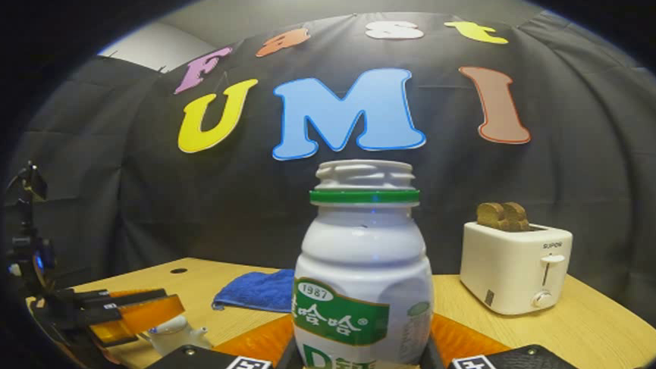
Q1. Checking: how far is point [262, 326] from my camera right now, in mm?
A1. Close to 99 mm.

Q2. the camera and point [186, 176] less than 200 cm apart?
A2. yes

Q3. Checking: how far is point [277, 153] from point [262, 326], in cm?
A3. roughly 52.2 cm

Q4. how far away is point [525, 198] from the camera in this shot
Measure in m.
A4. 0.404 m or so.

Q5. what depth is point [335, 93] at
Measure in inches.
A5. 21.5 in.

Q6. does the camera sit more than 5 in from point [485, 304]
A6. yes

